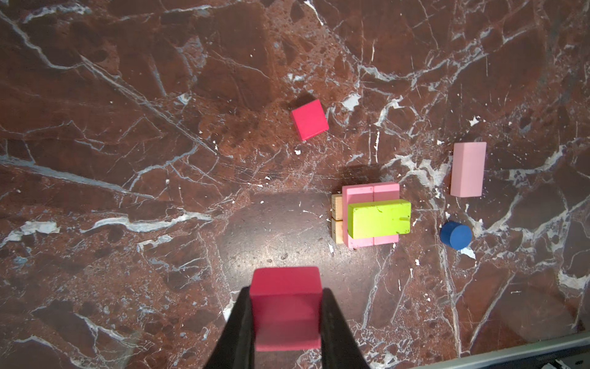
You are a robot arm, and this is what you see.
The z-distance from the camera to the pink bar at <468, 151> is 23.8 cm.
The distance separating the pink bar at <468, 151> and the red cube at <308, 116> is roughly 19.1 cm.
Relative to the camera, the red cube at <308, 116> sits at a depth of 20.9 cm.
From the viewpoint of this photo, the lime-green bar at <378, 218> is 20.0 cm away.
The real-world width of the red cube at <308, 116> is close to 3.1 cm.
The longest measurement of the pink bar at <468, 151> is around 6.0 cm.
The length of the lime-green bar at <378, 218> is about 6.3 cm.
